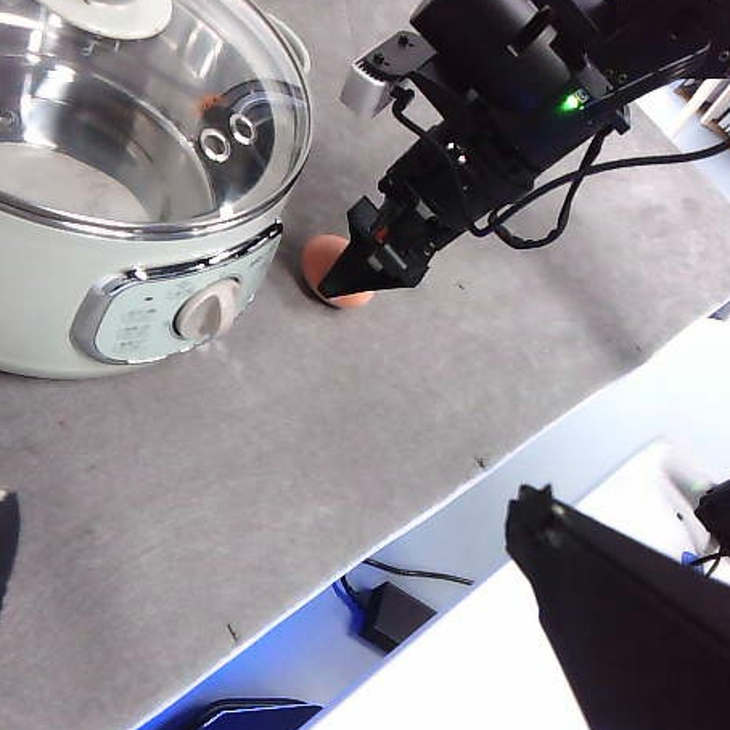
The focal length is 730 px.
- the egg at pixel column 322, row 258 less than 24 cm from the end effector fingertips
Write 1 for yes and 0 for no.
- 0
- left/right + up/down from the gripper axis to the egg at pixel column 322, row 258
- right 3.9 cm; down 3.8 cm
